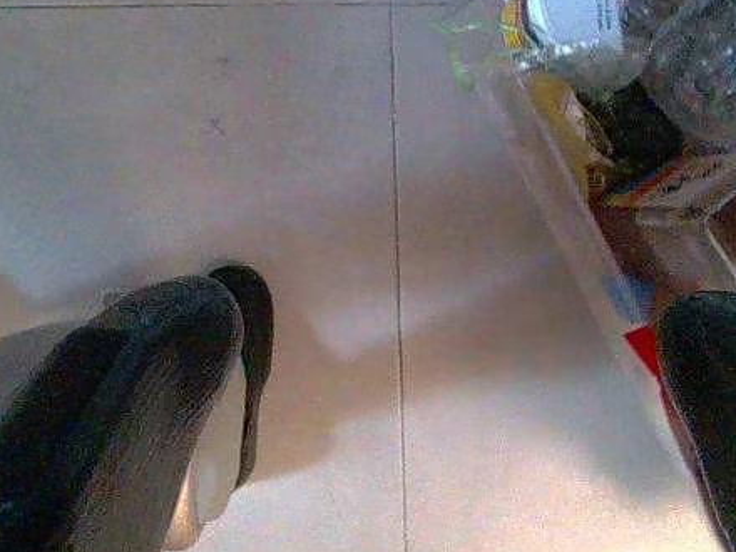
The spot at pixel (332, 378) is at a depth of 63.6cm.
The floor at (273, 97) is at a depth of 60.6cm.
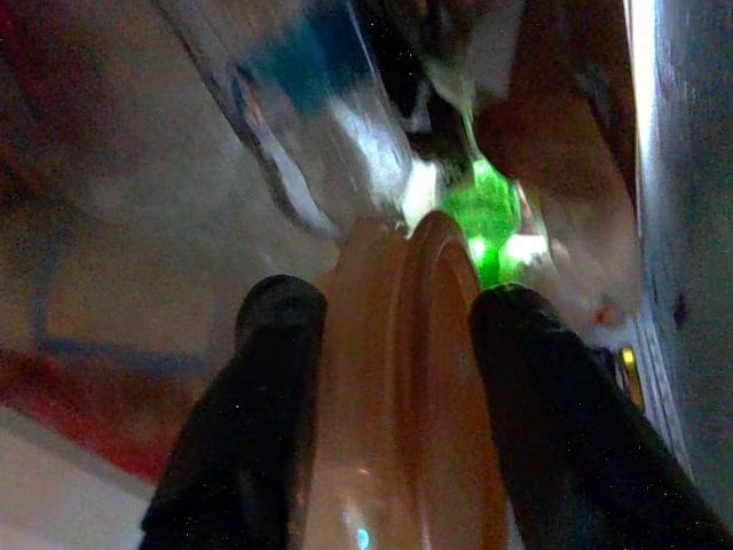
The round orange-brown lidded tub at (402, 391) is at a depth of 9.1cm.
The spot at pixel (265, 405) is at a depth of 6.3cm.
